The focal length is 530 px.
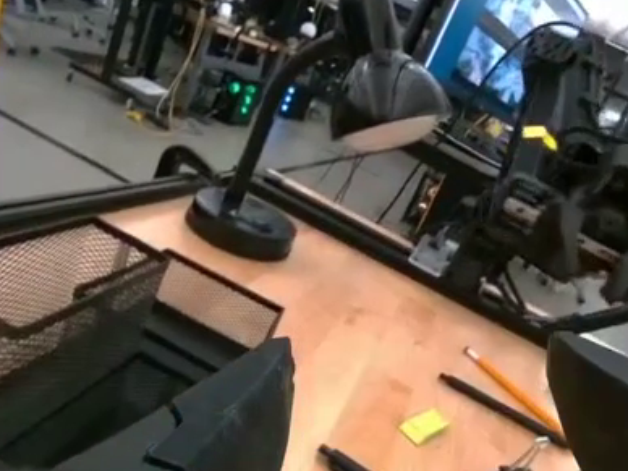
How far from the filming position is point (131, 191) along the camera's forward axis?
1.919 feet

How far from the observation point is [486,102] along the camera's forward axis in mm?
1483

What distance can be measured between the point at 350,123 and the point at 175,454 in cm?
48.0

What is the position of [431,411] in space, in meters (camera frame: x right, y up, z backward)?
(0.101, -0.152, -0.436)

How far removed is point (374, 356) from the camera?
494 millimetres

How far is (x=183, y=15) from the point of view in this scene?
439.2cm

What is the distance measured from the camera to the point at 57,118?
344.2 cm

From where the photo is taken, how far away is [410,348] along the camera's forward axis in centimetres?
53.7

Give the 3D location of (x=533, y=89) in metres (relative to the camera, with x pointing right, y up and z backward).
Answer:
(0.301, 0.200, -0.697)

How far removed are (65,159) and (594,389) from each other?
319.5 cm

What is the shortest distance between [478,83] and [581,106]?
0.879m

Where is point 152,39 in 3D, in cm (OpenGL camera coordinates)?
(-127.5, 156.6, -442.5)

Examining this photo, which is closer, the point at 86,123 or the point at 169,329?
the point at 169,329

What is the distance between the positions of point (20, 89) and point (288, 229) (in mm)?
3702

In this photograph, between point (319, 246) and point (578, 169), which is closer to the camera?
point (578, 169)

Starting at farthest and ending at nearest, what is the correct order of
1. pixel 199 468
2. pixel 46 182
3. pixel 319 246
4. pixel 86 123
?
pixel 86 123
pixel 46 182
pixel 319 246
pixel 199 468

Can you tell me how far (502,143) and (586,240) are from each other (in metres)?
0.956

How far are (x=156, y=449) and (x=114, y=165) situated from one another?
3.264 m

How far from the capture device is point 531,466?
0.423 m

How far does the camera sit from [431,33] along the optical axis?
4.140 ft

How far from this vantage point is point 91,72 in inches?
173.35

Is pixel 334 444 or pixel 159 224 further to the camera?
pixel 159 224

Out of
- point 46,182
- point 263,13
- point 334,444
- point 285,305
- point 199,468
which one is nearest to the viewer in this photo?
point 199,468
